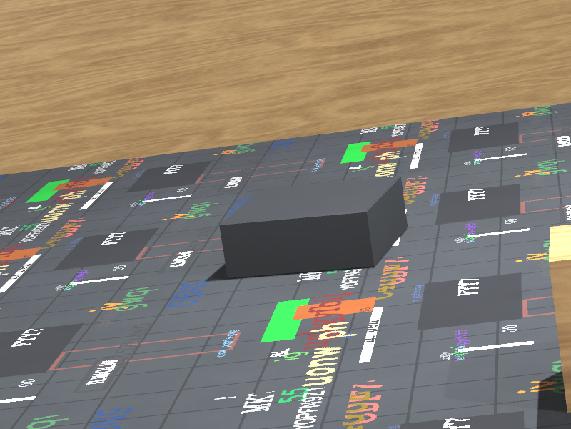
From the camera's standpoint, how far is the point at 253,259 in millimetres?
874

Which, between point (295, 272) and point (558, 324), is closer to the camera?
point (558, 324)

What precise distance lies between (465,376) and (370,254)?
7.21 inches

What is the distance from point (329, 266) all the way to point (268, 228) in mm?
31

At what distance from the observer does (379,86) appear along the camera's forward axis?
10.565 ft

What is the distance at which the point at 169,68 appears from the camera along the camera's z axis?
3.134m

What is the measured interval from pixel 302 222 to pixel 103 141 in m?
2.285

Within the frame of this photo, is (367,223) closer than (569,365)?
No

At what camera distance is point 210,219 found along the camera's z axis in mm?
1018

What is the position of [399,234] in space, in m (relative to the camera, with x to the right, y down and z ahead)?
(0.052, 0.009, 0.910)

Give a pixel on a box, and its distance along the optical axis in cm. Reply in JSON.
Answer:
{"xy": [314, 227], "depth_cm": 86.3}

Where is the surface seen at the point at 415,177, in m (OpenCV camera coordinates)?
(0.068, -0.019, 1.049)

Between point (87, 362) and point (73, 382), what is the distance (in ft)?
0.088

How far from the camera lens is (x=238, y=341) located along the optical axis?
0.773m

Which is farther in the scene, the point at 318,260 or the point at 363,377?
the point at 318,260

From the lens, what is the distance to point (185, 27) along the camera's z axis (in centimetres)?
313.0

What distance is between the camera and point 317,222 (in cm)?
86.2

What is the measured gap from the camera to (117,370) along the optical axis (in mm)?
756
